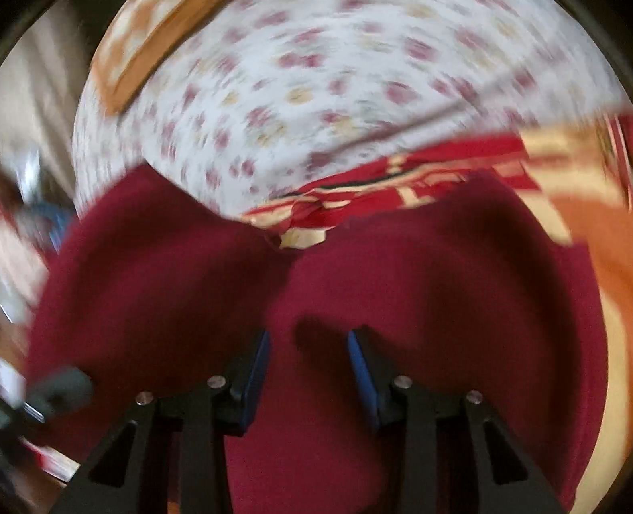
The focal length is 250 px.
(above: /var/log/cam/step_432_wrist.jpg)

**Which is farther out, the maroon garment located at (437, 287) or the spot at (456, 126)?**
the spot at (456, 126)

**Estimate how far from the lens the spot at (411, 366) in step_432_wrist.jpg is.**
96 mm

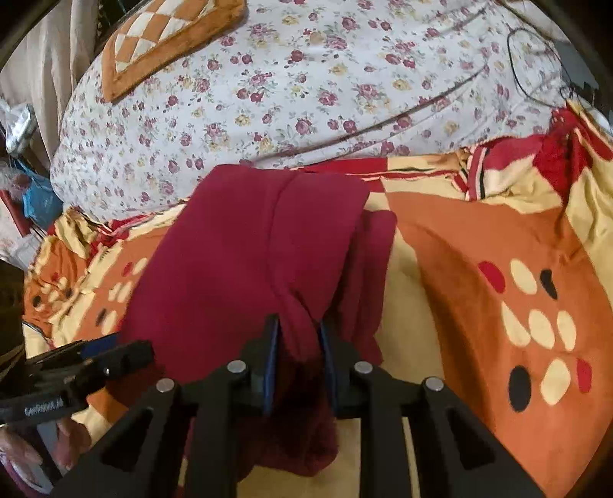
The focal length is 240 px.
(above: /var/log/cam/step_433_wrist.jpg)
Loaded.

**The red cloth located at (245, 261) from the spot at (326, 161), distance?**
249 mm

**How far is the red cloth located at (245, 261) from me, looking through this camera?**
153 mm

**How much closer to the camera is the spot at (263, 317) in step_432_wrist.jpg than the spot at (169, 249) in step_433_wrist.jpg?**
44 mm

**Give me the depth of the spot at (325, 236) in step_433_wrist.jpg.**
141 mm

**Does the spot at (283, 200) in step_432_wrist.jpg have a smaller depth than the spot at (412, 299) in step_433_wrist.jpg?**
no

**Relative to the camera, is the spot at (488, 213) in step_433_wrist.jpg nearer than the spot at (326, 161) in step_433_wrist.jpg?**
yes

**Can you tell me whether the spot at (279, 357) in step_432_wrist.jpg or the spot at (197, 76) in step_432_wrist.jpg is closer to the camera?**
the spot at (279, 357) in step_432_wrist.jpg

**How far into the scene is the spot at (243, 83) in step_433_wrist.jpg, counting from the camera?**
311 mm

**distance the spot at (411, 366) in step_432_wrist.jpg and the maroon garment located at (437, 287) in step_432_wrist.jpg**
42 mm

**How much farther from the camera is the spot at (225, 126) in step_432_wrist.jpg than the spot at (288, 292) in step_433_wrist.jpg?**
146 mm

